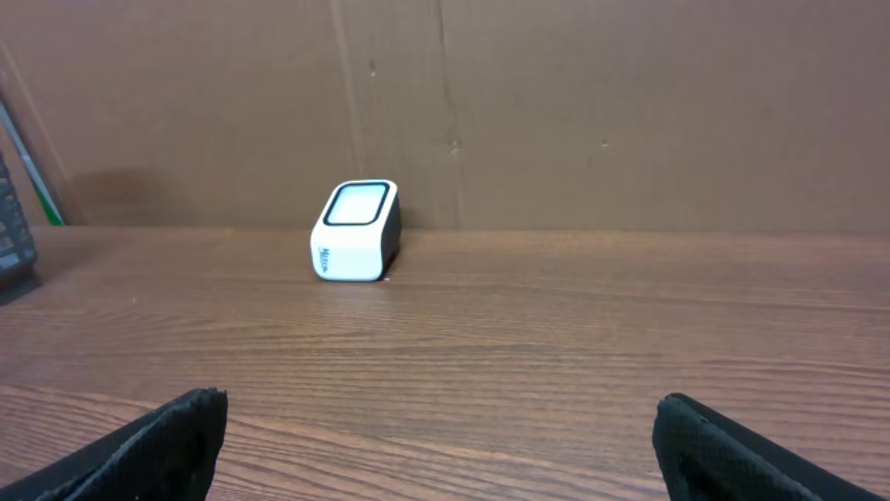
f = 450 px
Along the tool's pointing axis, how far past the tip is the small white barcode scanner at (356, 231)? Roughly is fine. -> 0.41 m
What lateral offset do the fingertips have to make up to be aligned with the small white barcode scanner at (356, 231)? Roughly is fine. -> Left: 0.10 m
